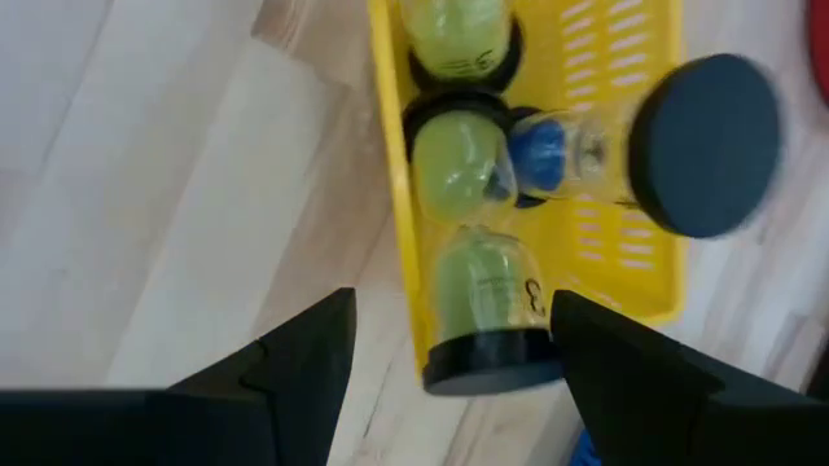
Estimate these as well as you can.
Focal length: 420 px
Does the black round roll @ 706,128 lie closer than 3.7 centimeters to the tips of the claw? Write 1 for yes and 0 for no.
0
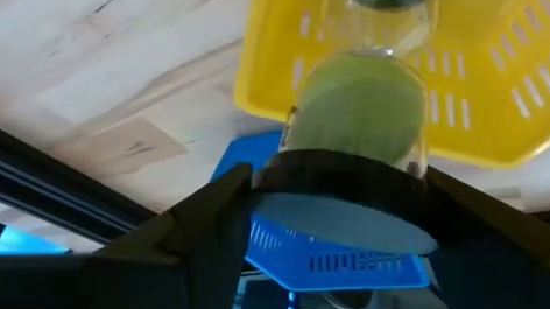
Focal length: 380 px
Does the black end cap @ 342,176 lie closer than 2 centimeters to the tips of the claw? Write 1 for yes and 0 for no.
0
